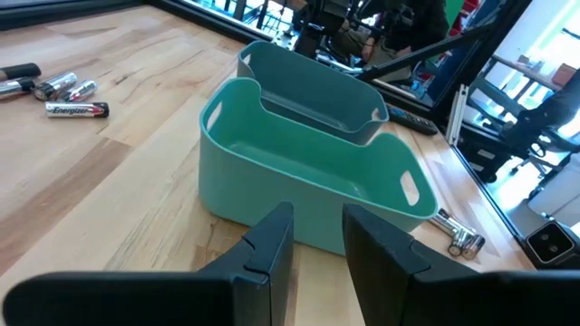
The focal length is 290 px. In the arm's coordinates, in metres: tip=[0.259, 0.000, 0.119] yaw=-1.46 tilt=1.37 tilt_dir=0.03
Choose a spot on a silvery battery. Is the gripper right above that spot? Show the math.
Silvery battery: pixel (77, 94)
Where the gripper would land: below the image
Offset right in the image ≈ -0.201 m
Offset up in the image ≈ 0.193 m
Image right, in the arm's axes = (cos(yaw), sin(yaw)) = (cos(-1.46), sin(-1.46)) = (0.111, -0.994)
Image up, in the arm's axes = (-sin(yaw), cos(yaw)) = (0.994, 0.111)
Move = offset right × image right + offset up × image up = -0.201 × (0.111, -0.994) + 0.193 × (0.994, 0.111) = (0.170, 0.221) m
New position = tip + move = (0.259, 0.000) + (0.170, 0.221) = (0.429, 0.221) m
Length of the move = √(0.170² + 0.221²) = 0.279 m
Lined up (within 0.02 m)? 0.279 ≥ 0.02, so no
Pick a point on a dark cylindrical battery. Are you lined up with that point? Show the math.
Dark cylindrical battery: pixel (59, 110)
Where the gripper would land: below the image
Offset right in the image ≈ -0.201 m
Offset up in the image ≈ 0.167 m
Image right, in the arm's axes = (cos(yaw), sin(yaw)) = (cos(-1.46), sin(-1.46)) = (0.111, -0.994)
Image up, in the arm's axes = (-sin(yaw), cos(yaw)) = (0.994, 0.111)
Move = offset right × image right + offset up × image up = -0.201 × (0.111, -0.994) + 0.167 × (0.994, 0.111) = (0.144, 0.218) m
New position = tip + move = (0.259, 0.000) + (0.144, 0.218) = (0.403, 0.218) m
Length of the move = √(0.144² + 0.218²) = 0.261 m
Lined up (within 0.02 m)? 0.261 ≥ 0.02, so no
